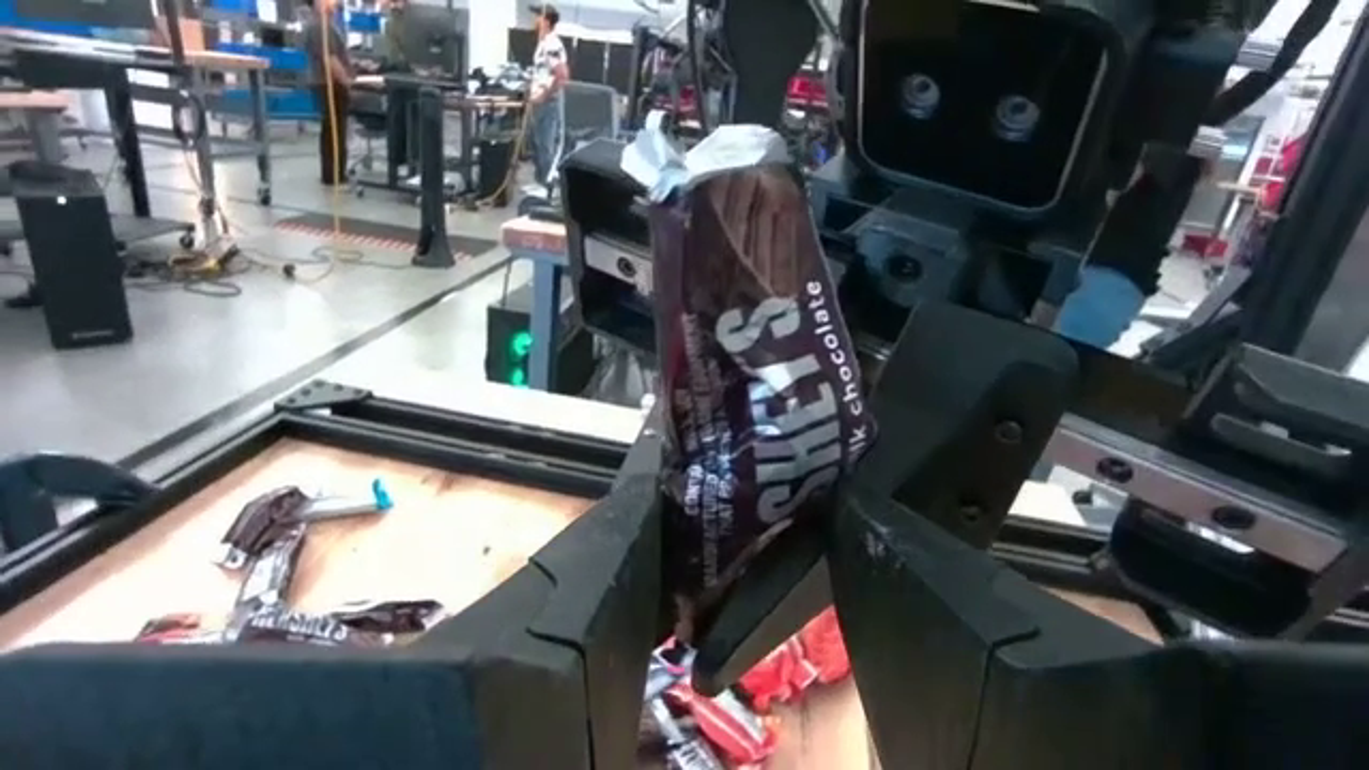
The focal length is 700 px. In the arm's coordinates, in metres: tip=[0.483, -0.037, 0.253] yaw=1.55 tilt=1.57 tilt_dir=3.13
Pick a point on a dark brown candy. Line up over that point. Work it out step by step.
Dark brown candy: at (762, 388)
Where the gripper would land: (753, 511)
Offset right in the picture ≈ -0.002 m
Offset up in the picture ≈ -0.003 m
Picture right, in the arm's axes = (cos(yaw), sin(yaw)) = (cos(1.55), sin(1.55)) = (0.021, 1.000)
Picture up, in the arm's axes = (-sin(yaw), cos(yaw)) = (-1.000, 0.021)
Move = offset right × picture right + offset up × picture up = -0.002 × (0.021, 1.000) + (-0.003) × (-1.000, 0.021) = (0.003, -0.002) m
Target = tip + move = (0.483, -0.037) + (0.003, -0.002) = (0.486, -0.039) m
Distance to move = √(0.003² + (-0.002)²) = 0.004 m
Lined up before the move (within 0.02 m)? 0.004 < 0.02, so yes
